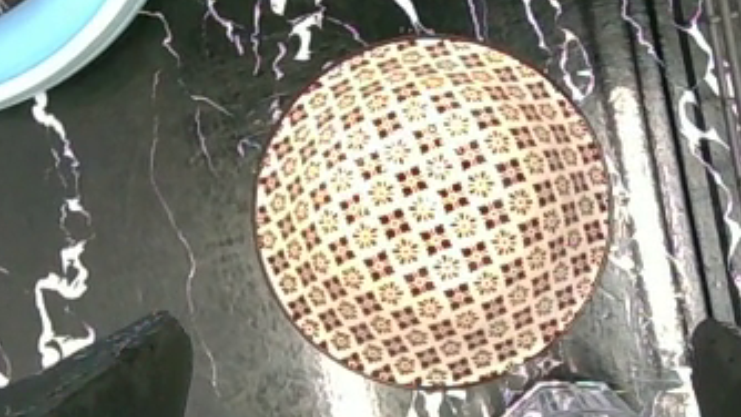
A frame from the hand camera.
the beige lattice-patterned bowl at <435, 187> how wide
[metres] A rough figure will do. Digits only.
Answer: 0.11
